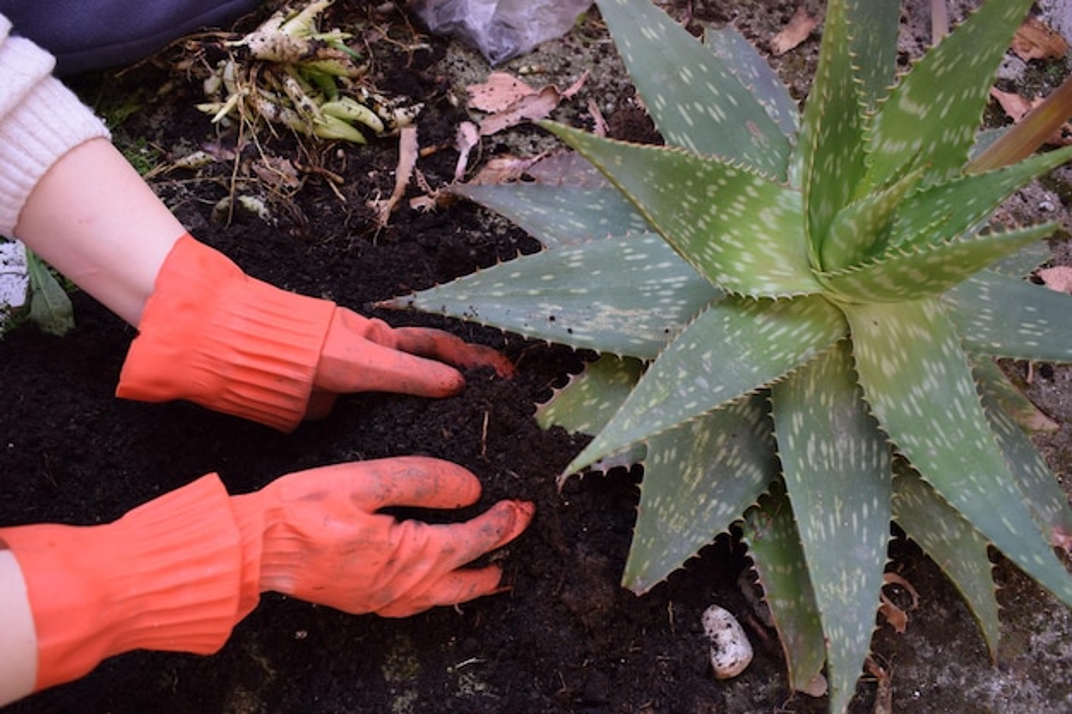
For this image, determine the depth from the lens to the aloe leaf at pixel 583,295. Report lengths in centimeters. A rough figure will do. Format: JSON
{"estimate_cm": 81}
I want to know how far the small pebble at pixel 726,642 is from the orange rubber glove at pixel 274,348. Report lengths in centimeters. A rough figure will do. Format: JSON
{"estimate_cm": 31}
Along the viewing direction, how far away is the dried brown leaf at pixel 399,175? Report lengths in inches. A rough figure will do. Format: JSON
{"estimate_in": 39}
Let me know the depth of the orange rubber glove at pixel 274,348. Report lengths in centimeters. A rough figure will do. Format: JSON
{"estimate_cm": 86}
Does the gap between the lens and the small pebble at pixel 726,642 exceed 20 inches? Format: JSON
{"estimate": true}
